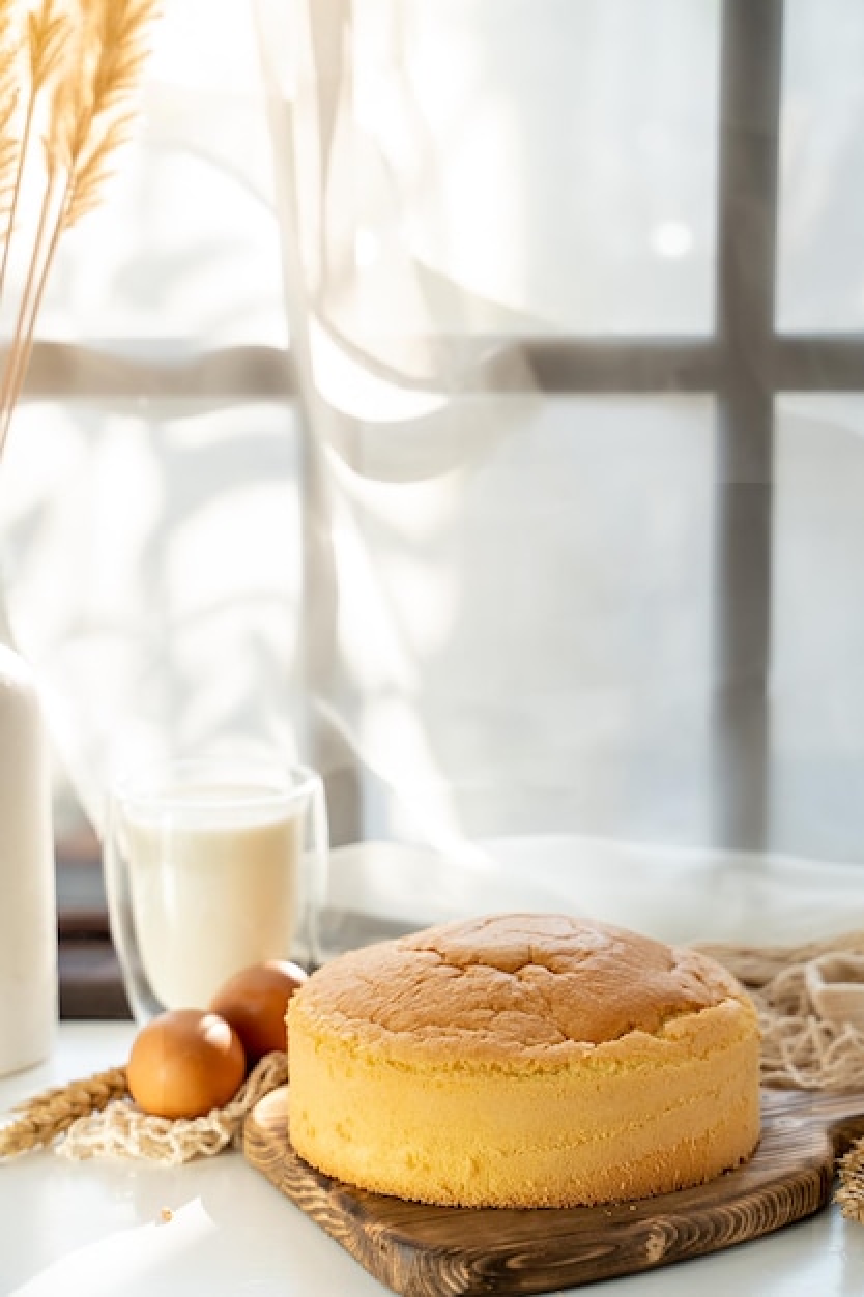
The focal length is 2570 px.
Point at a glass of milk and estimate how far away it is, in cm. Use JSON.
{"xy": [212, 875], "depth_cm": 108.1}
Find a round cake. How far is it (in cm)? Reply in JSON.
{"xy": [521, 1063], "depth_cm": 89.5}
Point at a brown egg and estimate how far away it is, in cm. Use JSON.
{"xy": [185, 1063], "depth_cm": 100.4}
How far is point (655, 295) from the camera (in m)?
1.127
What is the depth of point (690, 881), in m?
1.161
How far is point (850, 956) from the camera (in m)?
1.101
